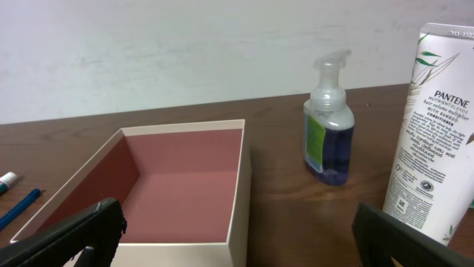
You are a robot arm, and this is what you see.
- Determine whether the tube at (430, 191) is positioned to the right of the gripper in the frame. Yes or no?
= Yes
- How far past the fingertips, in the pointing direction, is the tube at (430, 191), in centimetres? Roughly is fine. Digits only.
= 7
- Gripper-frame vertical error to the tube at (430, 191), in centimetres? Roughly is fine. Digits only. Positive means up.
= -4
